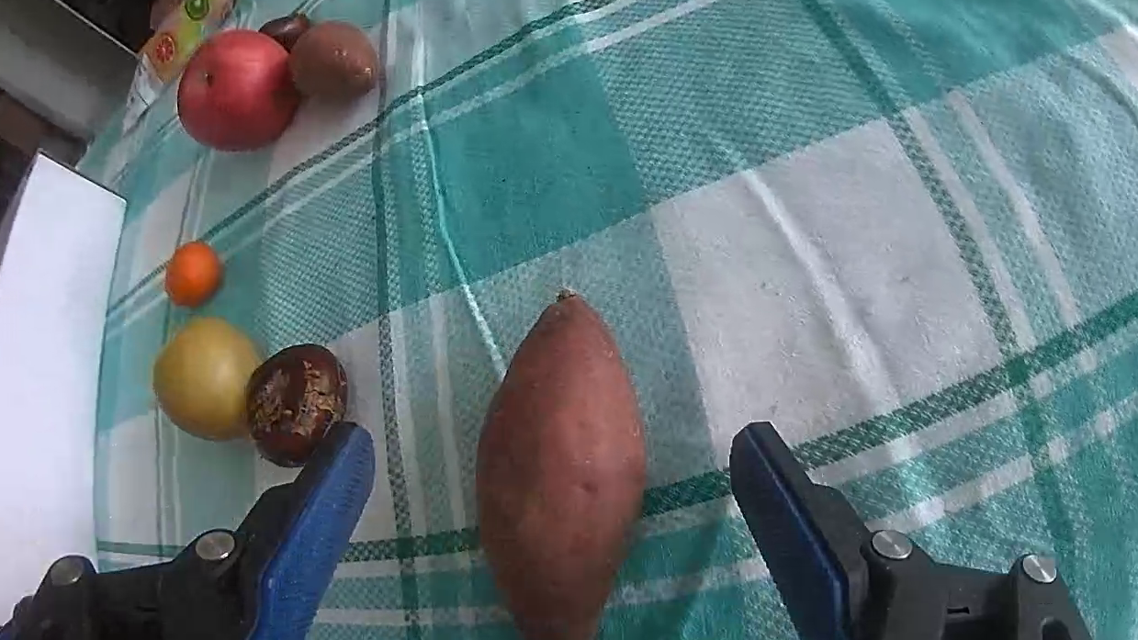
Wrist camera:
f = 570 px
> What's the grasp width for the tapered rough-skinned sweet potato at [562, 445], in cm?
About 3.8cm across.
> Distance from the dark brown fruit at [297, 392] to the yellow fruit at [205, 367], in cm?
I get 4.6cm.
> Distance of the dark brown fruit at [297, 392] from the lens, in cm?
Around 16.7cm.
